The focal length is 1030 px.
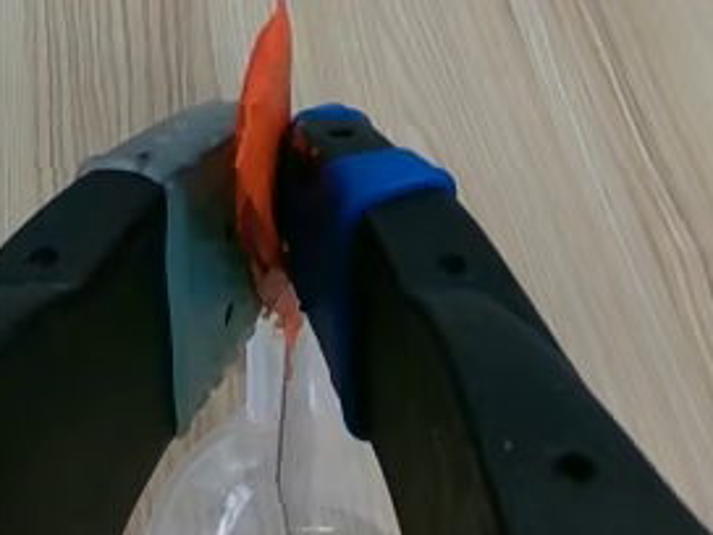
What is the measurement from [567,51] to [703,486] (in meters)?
0.196

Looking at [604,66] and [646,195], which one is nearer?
[646,195]

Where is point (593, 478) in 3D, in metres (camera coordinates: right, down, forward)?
(0.015, 0.013, 0.067)

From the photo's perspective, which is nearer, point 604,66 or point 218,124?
point 218,124

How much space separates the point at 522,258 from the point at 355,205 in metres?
0.319

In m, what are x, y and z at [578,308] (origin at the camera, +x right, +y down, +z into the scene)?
(0.086, 0.015, 0.403)

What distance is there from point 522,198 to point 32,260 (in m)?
0.350

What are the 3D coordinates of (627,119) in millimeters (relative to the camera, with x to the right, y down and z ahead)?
(119, -65, 442)

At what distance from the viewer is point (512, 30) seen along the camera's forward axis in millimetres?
463

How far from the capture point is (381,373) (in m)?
0.097

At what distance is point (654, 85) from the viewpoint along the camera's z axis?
45.1 centimetres

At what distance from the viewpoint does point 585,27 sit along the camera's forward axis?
0.465 metres

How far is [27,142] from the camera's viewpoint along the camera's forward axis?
42.9 cm

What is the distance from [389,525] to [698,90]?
0.234m

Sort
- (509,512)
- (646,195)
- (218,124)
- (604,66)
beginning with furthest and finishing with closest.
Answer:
(604,66), (646,195), (218,124), (509,512)

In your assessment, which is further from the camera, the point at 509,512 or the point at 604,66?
the point at 604,66

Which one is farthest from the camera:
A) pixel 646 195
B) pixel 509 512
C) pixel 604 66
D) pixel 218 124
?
pixel 604 66

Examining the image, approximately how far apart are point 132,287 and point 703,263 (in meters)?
0.356

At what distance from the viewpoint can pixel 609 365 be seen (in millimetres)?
393

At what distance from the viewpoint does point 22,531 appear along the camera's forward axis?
0.081 metres

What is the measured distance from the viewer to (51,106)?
1.434 ft

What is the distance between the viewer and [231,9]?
1.520ft

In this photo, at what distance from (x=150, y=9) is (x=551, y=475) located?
1.411ft
